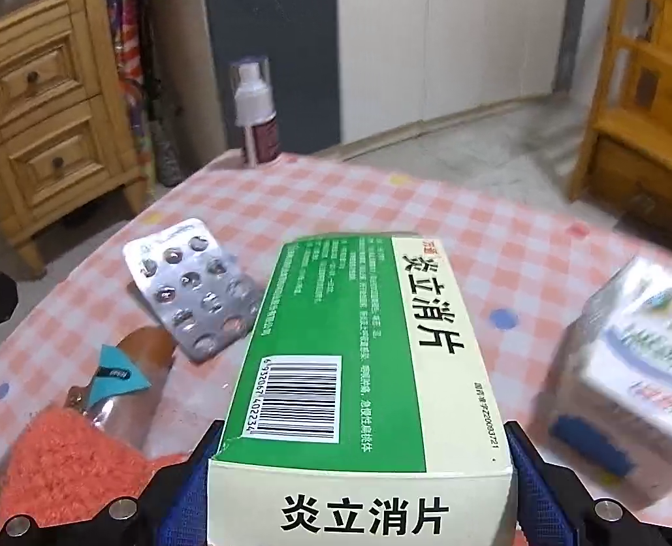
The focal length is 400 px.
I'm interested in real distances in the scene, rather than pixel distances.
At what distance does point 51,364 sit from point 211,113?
95.6 cm

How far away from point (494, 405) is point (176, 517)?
0.089 metres

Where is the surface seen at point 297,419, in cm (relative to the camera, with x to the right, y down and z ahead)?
(-1.1, 3.8, 10.1)

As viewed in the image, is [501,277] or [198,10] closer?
[501,277]

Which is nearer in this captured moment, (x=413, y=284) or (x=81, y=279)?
(x=413, y=284)

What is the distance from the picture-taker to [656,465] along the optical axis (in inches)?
3.98

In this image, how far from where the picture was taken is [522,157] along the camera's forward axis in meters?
1.350

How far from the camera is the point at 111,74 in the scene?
83.8 cm

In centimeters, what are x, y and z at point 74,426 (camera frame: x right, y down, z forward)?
(-8.9, 4.8, 10.7)

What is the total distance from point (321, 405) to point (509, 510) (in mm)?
58

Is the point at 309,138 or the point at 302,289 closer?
the point at 302,289

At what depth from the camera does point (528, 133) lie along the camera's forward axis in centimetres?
154.4

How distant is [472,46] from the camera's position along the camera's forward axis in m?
1.372

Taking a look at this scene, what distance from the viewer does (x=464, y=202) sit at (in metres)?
0.281

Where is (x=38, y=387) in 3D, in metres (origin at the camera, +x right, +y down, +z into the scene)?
(-0.168, 0.057, 0.173)

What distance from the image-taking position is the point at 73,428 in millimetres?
106

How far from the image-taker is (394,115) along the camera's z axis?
133.0 cm

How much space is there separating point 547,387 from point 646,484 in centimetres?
6.6

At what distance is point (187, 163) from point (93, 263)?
117.3 cm

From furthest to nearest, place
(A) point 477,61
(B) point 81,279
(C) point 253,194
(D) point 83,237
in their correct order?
(A) point 477,61
(D) point 83,237
(C) point 253,194
(B) point 81,279

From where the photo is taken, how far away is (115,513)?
6.5cm

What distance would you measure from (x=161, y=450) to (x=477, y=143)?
1.538 m

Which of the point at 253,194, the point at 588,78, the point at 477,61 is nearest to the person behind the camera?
the point at 253,194
